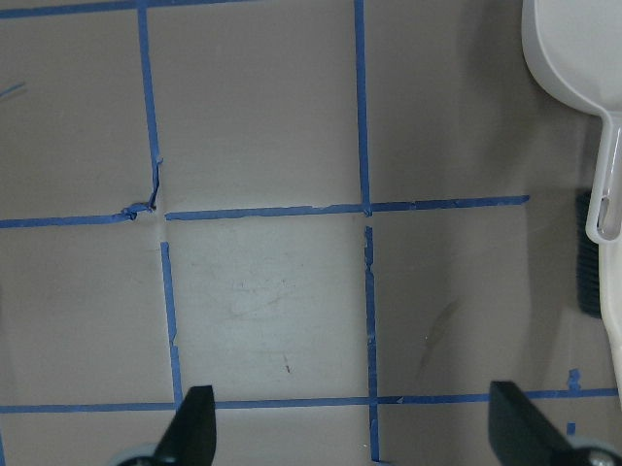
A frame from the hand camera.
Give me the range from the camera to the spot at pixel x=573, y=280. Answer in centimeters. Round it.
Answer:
52 cm
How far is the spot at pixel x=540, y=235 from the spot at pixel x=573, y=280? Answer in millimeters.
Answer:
67 mm
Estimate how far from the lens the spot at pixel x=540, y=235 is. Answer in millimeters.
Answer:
516 mm
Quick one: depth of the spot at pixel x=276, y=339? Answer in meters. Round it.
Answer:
0.54 m
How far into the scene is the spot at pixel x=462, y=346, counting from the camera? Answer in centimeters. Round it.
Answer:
54 cm
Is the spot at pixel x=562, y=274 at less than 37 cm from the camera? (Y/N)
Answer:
N
